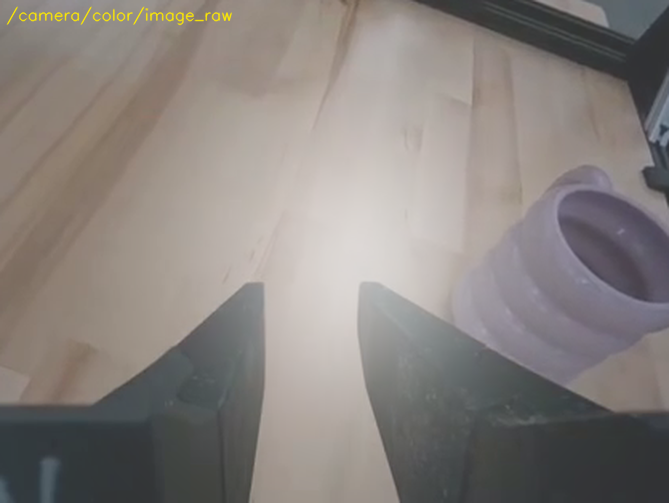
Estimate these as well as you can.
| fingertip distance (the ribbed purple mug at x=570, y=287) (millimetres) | 196 |
